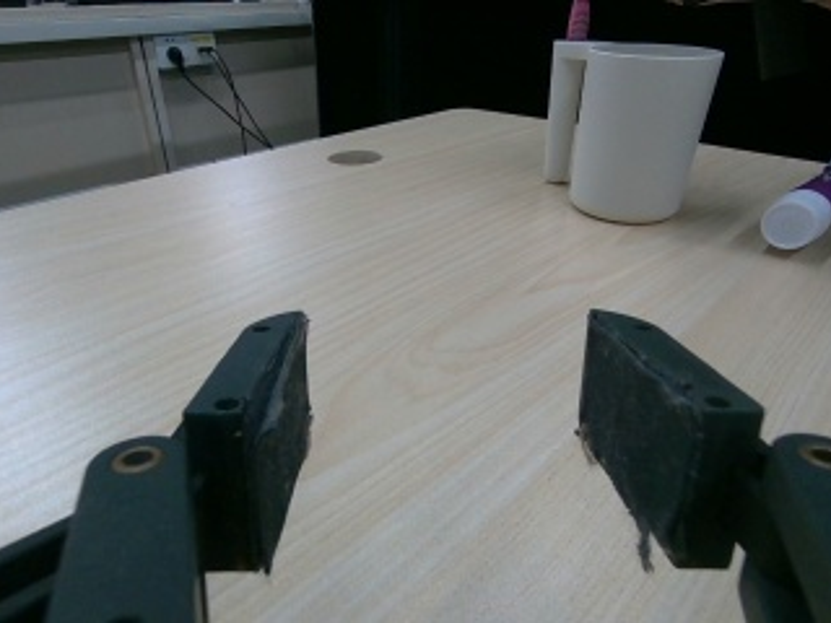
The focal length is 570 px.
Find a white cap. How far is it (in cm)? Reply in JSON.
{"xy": [798, 216], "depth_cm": 29.3}
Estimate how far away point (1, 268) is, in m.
0.307
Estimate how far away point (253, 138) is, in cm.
171.7
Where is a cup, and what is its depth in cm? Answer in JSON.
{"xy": [634, 89], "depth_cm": 30.8}
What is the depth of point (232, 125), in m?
1.669
